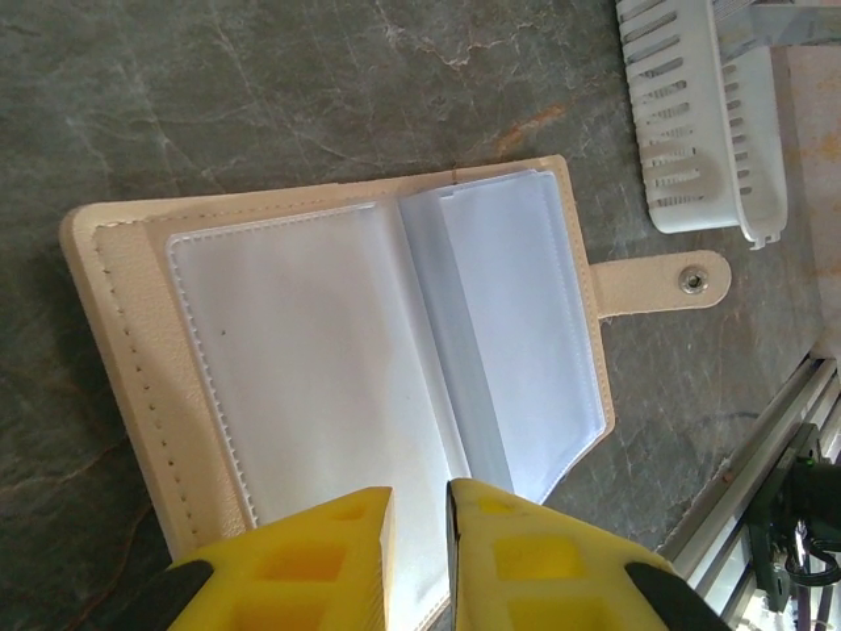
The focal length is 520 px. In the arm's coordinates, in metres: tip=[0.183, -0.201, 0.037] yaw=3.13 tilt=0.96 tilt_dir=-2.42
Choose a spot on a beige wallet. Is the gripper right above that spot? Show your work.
Beige wallet: at (126, 249)
Spot straight below the gripper: (328, 487)
Error right in the image ≈ -0.046 m
Error up in the image ≈ 0.043 m
Image right, in the arm's axes = (cos(yaw), sin(yaw)) = (cos(3.13), sin(3.13)) = (-1.000, 0.012)
Image up, in the arm's axes = (-sin(yaw), cos(yaw)) = (-0.012, -1.000)
Move = error right · image right + error up · image up = -0.046 · (-1.000, 0.012) + 0.043 · (-0.012, -1.000) = (0.045, -0.044) m
Target = tip + move = (0.183, -0.201) + (0.045, -0.044) = (0.228, -0.245) m
Distance to move = √(0.045² + (-0.044)²) = 0.063 m
Lined up (within 0.02 m)? 0.063 ≥ 0.02, so no
